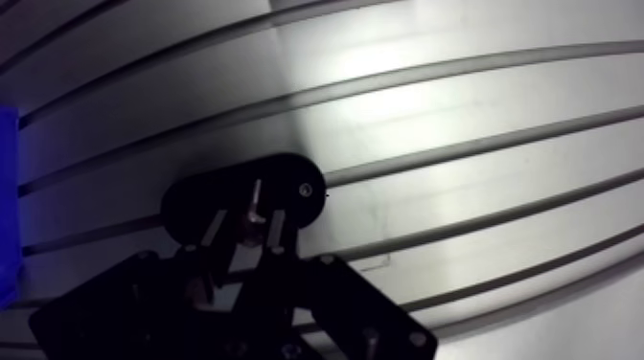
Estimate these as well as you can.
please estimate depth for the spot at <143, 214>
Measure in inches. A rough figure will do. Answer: Looks like 9 in.
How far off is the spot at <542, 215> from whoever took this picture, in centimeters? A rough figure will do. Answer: 22 cm.
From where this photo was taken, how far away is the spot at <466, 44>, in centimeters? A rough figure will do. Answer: The spot at <466, 44> sits about 19 cm away.
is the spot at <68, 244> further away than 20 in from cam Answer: no
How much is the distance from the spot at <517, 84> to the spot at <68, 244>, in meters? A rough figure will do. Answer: 0.34 m or so.
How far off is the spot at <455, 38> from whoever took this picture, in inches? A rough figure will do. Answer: Estimated at 8 in.
